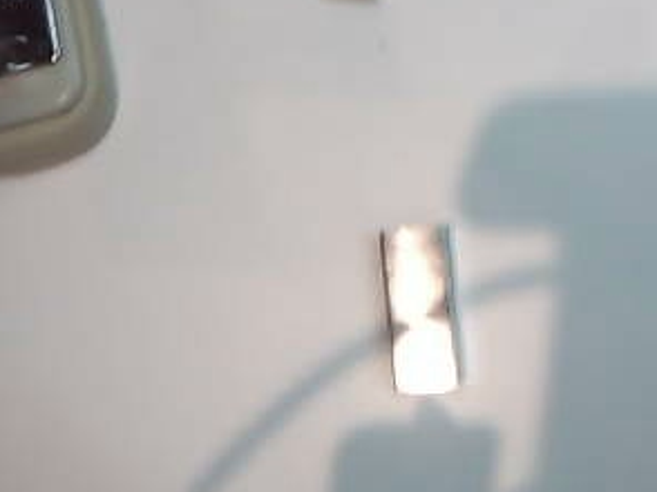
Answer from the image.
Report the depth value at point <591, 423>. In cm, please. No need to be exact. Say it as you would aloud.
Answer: Nineteen centimetres
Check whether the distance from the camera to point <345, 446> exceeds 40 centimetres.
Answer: No
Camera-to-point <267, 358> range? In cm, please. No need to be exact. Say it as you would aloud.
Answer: Twenty centimetres
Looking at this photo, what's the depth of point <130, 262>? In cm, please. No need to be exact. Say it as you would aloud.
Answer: Twenty-one centimetres
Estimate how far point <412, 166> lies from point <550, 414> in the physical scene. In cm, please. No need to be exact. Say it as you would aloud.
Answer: Five centimetres
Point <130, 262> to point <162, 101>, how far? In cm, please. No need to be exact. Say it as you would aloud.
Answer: Three centimetres
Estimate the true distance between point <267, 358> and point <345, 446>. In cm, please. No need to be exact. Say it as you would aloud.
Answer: Two centimetres
